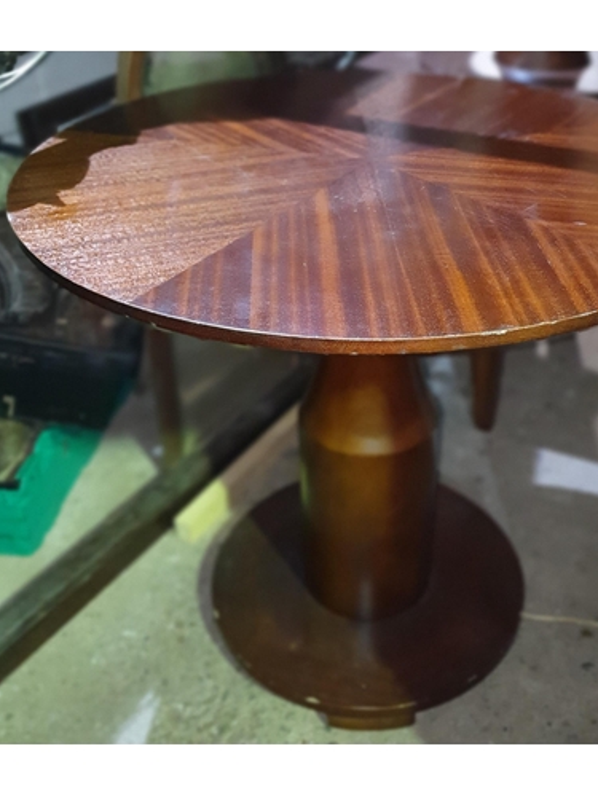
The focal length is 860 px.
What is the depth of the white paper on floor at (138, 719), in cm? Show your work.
Edge pixels: (153, 692), (114, 743)
Physical span ≈ 9.1 cm
Span in the image = √((153 − 114)² + (743 − 692)²) = 64 px
Distance from the camera = focal length × physical span / span in the image = 860 × 9.1 / 64 = 122.3 cm
